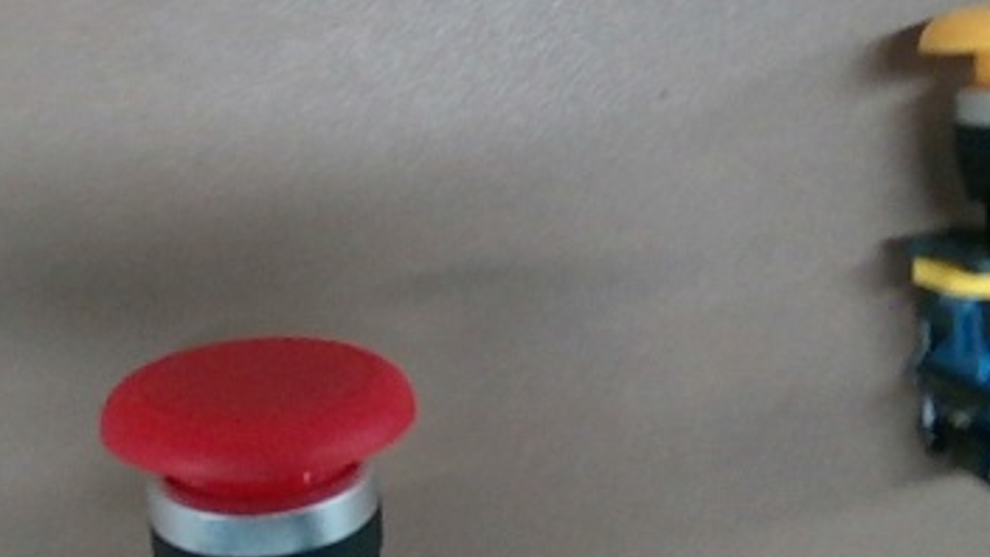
Q: Is the width of the red-capped button too great for fingers that open to 72 mm? Return a boolean.
A: false
Q: which direction does the red-capped button have to move sideways to be centered in the pic?
A: right
